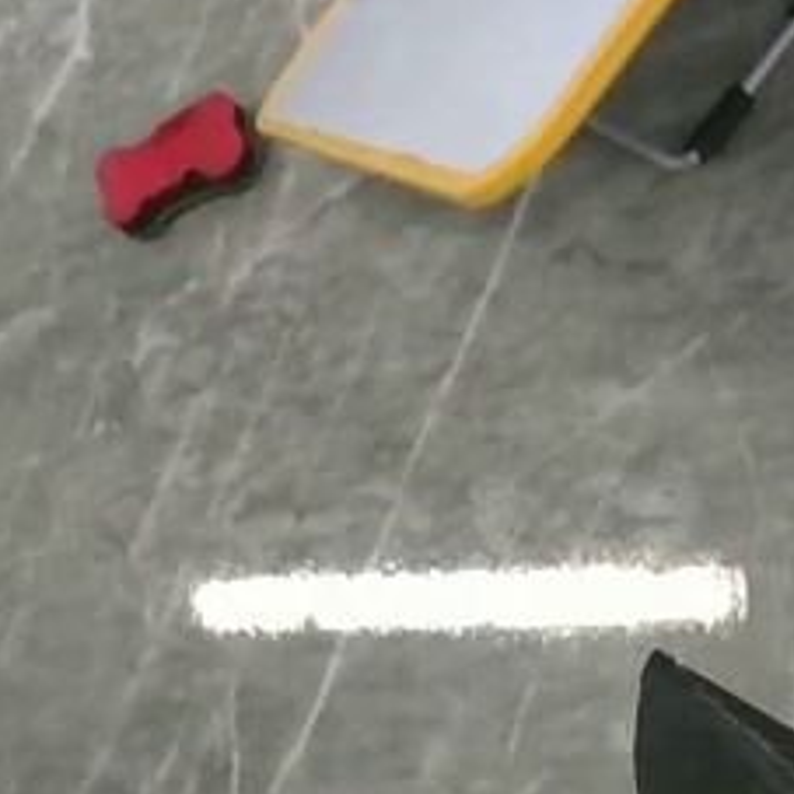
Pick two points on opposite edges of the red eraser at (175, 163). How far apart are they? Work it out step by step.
Actual size: about 3.8 cm
Opposite edges: (157, 127), (196, 205)
Apparent size = sqrt((196 - 157)^2 + (205 - 127)^2) = 87 px
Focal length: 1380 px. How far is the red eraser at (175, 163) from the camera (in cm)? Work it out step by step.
Distance from the camera = focal length * actual size / apparent size = 1380 * 3.8 / 87 = 60.3 cm
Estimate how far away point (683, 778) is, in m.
0.13
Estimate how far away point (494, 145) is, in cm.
30.5
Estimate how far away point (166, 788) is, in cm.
53.8
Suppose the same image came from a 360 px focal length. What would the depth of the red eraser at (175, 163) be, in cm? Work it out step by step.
Distance from the camera = focal length * actual size / apparent size = 360 * 3.8 / 87 = 15.7 cm
